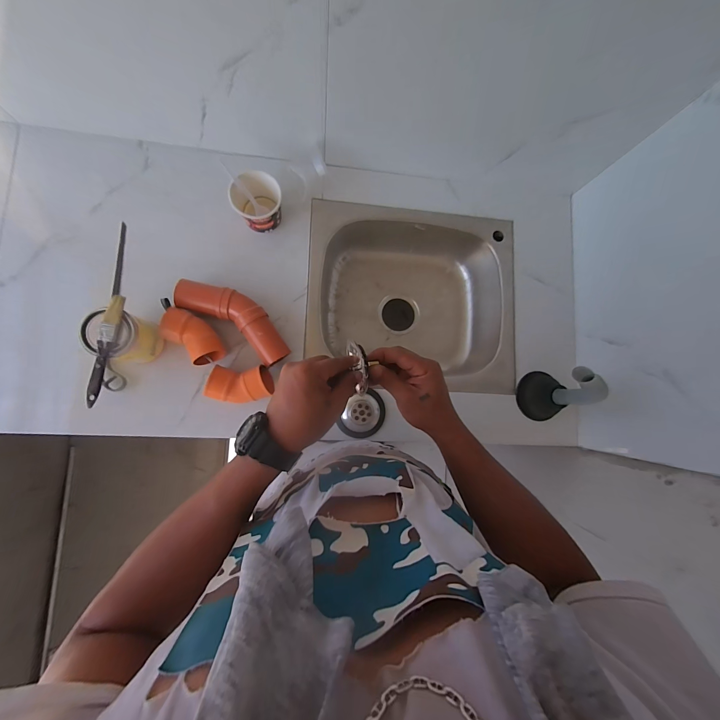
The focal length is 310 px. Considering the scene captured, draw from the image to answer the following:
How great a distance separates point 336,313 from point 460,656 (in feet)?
2.296

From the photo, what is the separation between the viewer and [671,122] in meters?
0.556

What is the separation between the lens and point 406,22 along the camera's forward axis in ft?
1.915

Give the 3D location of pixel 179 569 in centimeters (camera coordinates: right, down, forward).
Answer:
(-17.3, 20.1, 30.0)

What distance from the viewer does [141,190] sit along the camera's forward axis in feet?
2.116

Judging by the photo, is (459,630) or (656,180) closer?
(459,630)

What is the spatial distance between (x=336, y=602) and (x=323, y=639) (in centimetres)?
3.7

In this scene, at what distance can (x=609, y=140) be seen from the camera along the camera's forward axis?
2.354 feet

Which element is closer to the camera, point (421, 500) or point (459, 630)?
point (459, 630)

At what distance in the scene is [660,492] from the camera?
1.817ft

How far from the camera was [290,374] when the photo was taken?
1.083 ft

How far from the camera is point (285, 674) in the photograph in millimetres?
164

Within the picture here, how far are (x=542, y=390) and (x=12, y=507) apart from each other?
1.426 m

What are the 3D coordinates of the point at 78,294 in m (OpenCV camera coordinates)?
(-0.585, -0.135, 0.650)

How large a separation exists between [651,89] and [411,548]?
37.37 inches

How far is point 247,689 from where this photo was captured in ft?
0.490

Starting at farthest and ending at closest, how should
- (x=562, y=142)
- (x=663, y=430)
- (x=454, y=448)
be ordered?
(x=562, y=142) → (x=663, y=430) → (x=454, y=448)

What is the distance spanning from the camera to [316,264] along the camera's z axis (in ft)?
2.210

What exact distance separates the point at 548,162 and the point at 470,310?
44.6 cm

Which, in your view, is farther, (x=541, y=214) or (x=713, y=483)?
(x=541, y=214)

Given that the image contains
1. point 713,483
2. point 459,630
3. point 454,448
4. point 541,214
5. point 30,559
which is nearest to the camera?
point 459,630

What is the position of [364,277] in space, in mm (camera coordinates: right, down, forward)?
(11, -219, 827)

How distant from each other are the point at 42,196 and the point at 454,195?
0.892 m
